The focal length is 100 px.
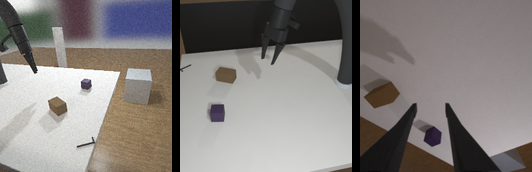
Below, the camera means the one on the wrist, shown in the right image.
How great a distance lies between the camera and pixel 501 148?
0.45 metres

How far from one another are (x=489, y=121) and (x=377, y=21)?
449mm

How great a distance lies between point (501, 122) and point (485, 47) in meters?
0.27

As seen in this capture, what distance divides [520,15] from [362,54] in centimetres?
39.6

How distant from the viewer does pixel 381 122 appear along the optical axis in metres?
0.42

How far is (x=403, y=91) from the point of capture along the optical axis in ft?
1.07

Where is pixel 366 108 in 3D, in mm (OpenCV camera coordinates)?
(-327, 91, 378)

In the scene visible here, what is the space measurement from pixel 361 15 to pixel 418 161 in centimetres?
263.3

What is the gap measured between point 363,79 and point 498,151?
60.9 cm

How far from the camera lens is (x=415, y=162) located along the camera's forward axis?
2158mm

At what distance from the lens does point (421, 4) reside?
0.682 feet

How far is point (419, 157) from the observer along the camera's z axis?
2023 mm

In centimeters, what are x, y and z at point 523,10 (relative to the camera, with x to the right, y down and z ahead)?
(15.0, -14.7, 21.2)

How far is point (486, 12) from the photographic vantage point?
214 millimetres

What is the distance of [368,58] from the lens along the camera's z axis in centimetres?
27.2

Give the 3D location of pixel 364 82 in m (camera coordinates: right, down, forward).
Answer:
(-0.280, -0.010, 0.317)

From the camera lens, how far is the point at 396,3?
207mm
